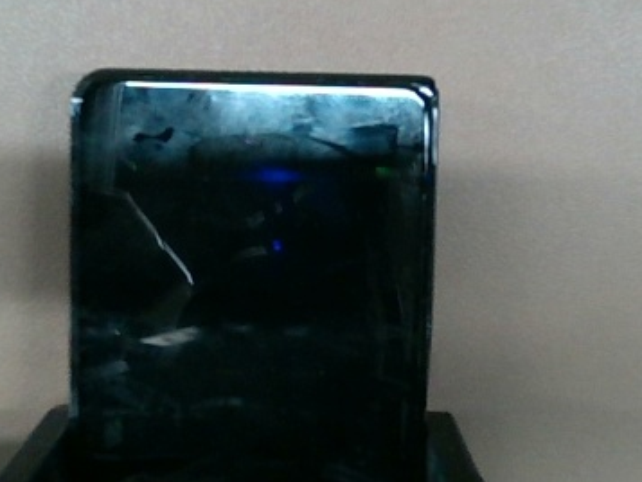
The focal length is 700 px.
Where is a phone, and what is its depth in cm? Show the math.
Location: (254, 211)
Endpoints: (73, 331), (429, 339)
Apparent size = sqrt((429 - 73)**2 + (339 - 331)**2) = 356 px
Physical size ~ 7.0 cm
Distance = focal length * physical size / apparent size = 700 * 7.0 / 356 = 13.8 cm
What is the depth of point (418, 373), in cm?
13.9
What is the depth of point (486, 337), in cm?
16.8
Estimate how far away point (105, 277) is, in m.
0.136
